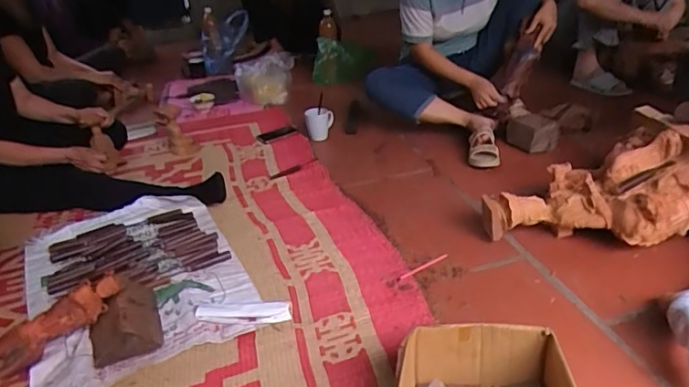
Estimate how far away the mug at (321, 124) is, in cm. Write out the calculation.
Opposite edges: (316, 107), (316, 141)
Real size ≈ 12.3 cm
Size in the image = 141 - 107 = 34 px
Focal length ≈ 530 px
Distance = focal length × real size / size in the image = 530 × 12.3 / 34 = 191.7 cm
